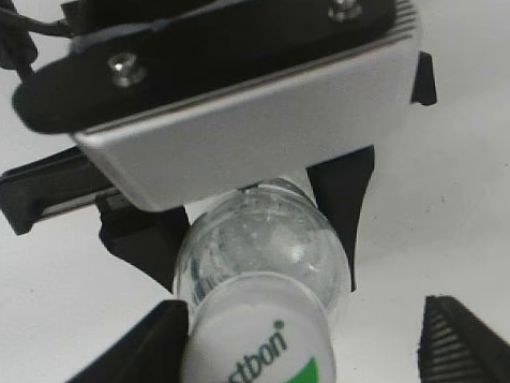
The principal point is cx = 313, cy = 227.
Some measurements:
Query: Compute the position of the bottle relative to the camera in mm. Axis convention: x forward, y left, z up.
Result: (108, 10, -11)
